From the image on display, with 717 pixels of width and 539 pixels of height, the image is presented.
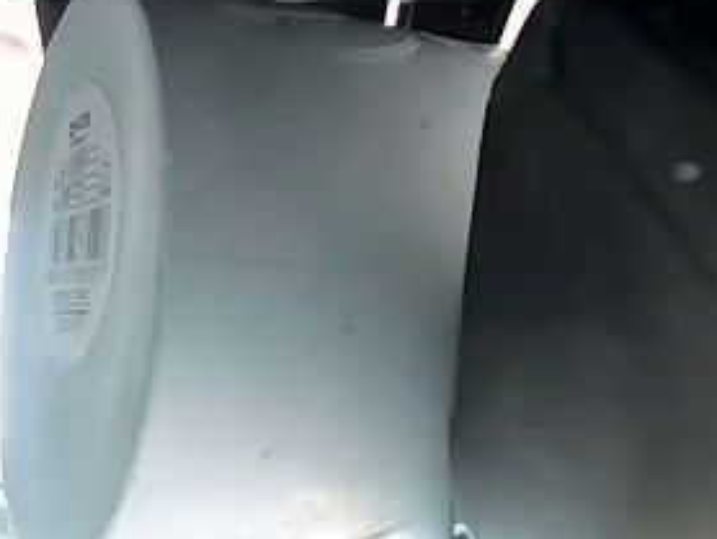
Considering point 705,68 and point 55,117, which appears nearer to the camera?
point 705,68

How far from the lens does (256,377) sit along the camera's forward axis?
6.6 cm

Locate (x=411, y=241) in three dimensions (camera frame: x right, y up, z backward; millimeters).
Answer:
(5, 3, -72)

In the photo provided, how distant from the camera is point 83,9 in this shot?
0.08m

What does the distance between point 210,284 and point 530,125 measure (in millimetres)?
30

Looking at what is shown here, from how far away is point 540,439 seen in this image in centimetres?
6.8

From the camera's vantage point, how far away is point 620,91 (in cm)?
5.8

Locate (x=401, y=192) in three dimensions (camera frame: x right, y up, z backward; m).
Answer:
(0.004, 0.007, -0.071)

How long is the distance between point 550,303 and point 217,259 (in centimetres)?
2.7

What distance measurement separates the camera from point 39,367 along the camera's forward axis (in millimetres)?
81

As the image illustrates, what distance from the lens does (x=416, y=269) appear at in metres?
0.07

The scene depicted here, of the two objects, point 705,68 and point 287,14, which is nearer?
point 705,68

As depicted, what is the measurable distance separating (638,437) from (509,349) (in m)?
0.01

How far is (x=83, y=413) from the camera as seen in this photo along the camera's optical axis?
7.2 cm

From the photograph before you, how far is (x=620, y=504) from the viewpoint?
6.3cm

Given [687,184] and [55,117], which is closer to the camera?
[687,184]

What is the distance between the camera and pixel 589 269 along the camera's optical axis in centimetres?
6.2

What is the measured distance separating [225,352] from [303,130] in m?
0.02

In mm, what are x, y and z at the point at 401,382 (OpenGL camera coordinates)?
(4, -10, -72)
